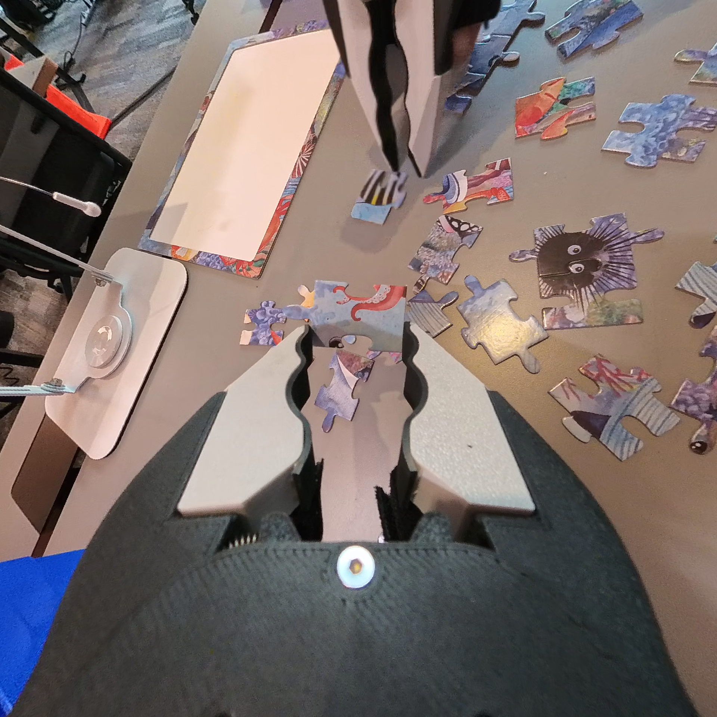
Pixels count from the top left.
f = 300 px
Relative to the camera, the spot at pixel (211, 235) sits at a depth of 326 mm.
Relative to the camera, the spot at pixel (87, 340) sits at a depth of 353 mm.
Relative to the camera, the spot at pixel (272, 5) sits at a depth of 379 mm.
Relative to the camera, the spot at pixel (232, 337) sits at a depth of 281 mm.
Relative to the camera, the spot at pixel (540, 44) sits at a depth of 224 mm.
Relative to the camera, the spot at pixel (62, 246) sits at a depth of 1039 mm.
